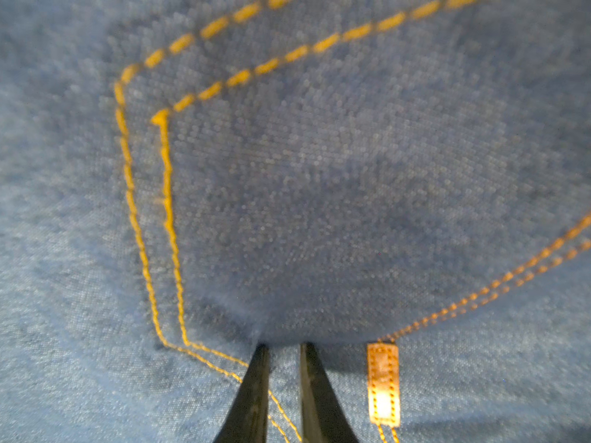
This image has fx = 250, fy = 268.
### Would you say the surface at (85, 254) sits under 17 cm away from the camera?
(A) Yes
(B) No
(A)

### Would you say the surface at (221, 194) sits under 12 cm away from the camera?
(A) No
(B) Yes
(B)

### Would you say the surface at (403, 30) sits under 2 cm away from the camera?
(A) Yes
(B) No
(B)

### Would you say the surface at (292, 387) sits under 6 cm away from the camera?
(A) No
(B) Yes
(A)

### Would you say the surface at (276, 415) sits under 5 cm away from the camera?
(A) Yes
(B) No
(B)

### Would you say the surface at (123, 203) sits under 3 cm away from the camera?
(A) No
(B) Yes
(A)

